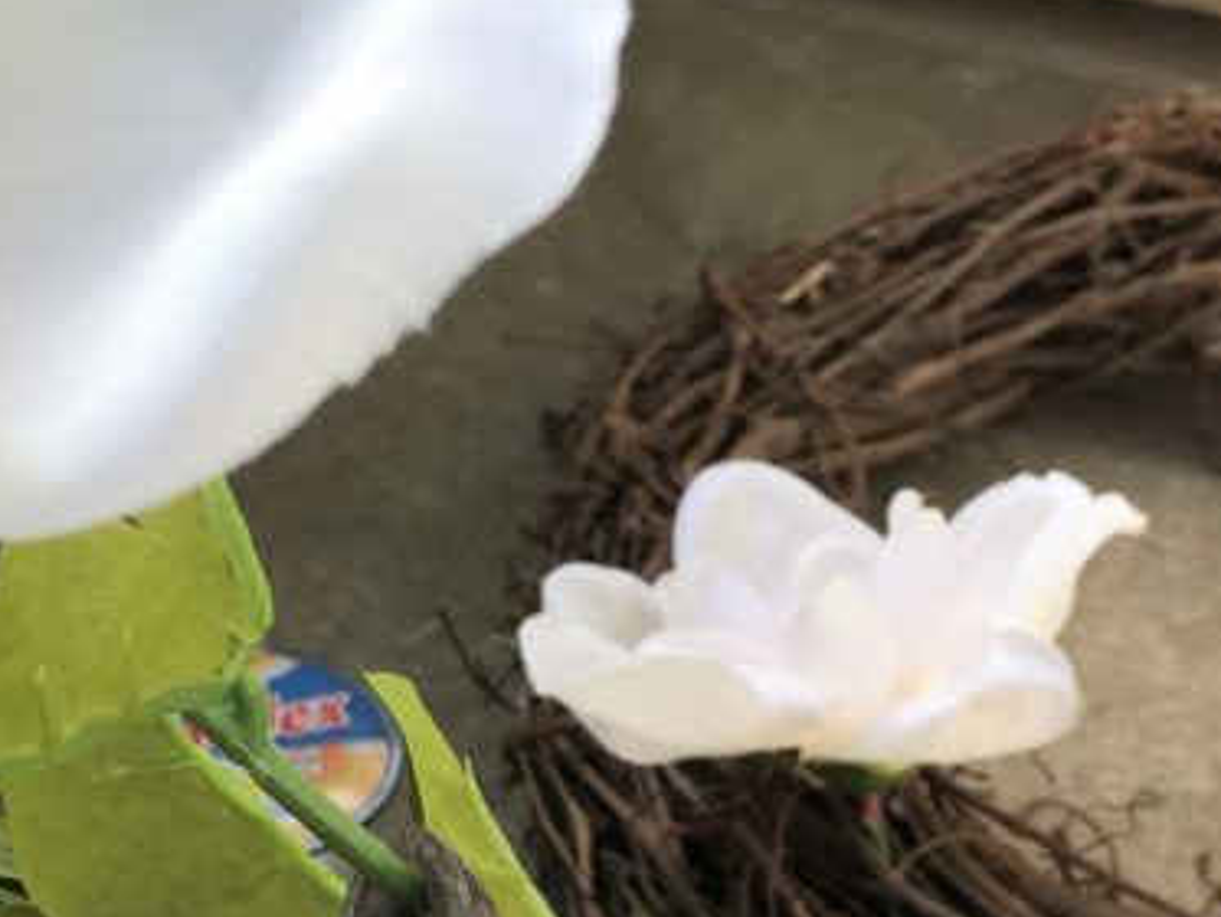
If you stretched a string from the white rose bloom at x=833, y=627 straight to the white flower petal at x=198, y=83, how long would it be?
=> 52.4 centimetres
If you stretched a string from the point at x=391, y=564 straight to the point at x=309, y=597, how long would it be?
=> 3.3 centimetres
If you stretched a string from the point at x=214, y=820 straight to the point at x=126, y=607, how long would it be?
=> 7.0 centimetres
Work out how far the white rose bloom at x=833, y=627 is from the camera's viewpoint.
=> 84.7 centimetres
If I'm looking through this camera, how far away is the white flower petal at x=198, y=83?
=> 32.8 centimetres
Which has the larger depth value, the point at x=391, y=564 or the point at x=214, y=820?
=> the point at x=391, y=564
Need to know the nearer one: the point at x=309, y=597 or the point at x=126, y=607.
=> the point at x=126, y=607
